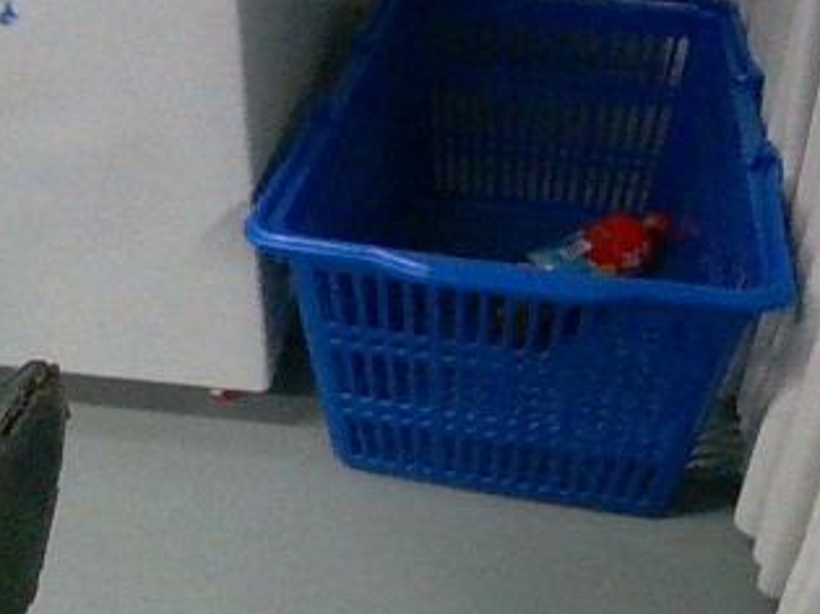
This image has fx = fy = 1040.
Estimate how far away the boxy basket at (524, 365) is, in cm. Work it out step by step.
Actual span ~ 35.9 cm
Edge pixels: (255, 196), (796, 274)
Apparent span = sqrt((796 - 255)**2 + (274 - 196)**2) = 547 px
Distance from the camera = focal length * actual span / apparent span = 1040 * 35.9 / 547 = 68.3 cm
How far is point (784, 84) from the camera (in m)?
0.720
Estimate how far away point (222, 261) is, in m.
0.761
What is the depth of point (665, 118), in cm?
100.4
